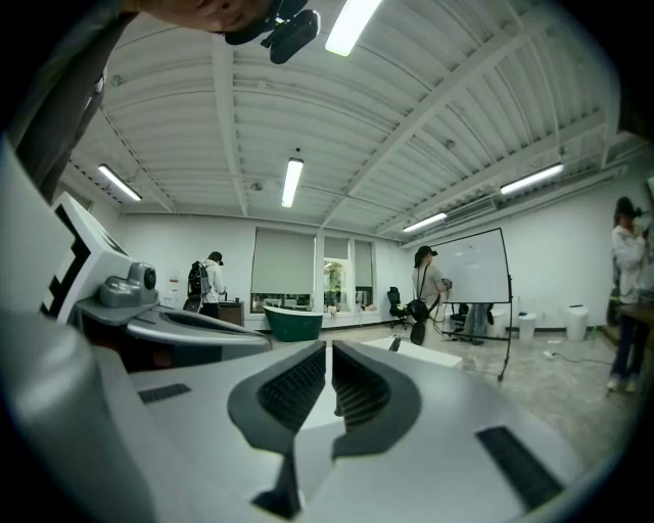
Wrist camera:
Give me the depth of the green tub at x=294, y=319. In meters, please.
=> 2.792
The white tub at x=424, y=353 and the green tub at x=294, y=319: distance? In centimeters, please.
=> 229.5
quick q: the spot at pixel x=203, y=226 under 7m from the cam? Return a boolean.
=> true
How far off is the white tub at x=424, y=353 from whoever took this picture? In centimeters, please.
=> 100.7
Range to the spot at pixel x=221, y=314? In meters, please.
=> 2.470
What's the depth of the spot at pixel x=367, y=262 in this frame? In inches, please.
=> 179.2
